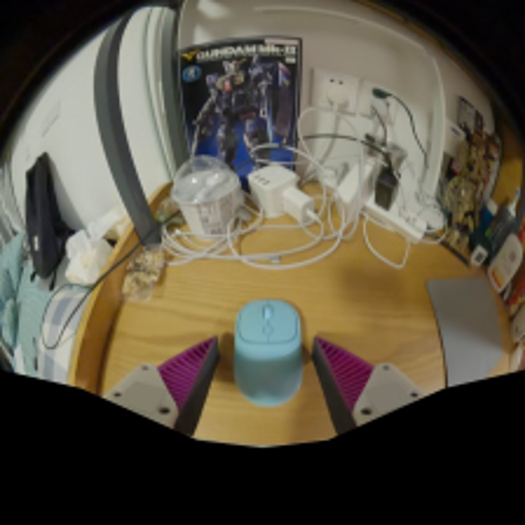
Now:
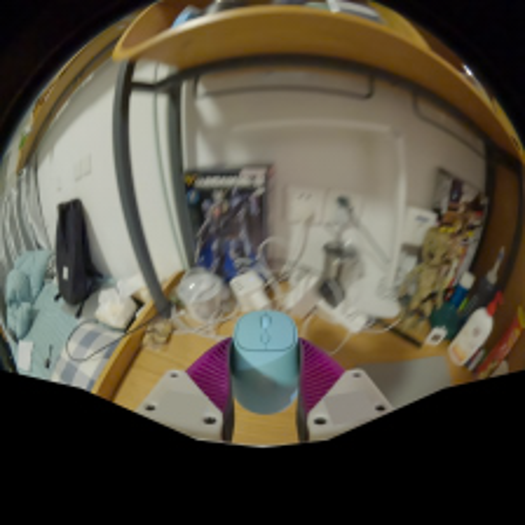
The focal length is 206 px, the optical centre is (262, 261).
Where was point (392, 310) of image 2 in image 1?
[438, 221]
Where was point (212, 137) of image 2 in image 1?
[216, 26]
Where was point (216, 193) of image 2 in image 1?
[227, 64]
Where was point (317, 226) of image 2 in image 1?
[351, 116]
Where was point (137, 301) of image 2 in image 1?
[111, 241]
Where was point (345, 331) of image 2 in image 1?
[404, 238]
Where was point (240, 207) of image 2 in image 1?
[261, 78]
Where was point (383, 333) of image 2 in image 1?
[436, 245]
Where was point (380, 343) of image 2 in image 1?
[438, 256]
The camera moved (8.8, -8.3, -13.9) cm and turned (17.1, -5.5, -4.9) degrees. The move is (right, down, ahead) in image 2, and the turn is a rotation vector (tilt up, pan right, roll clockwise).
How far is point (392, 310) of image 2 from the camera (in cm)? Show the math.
Match in image 1: (438, 221)
Lens distortion: too large to triangulate
Depth by eye ≈ 41.9 cm
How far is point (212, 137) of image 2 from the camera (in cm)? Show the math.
Match in image 1: (216, 26)
Lens distortion: too large to triangulate
Depth by eye ≈ 40.9 cm
